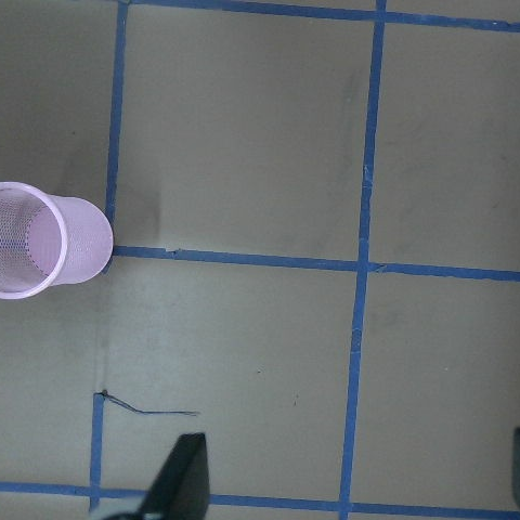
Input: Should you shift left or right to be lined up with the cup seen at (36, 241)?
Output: left
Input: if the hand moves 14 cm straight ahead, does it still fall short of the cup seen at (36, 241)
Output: Yes
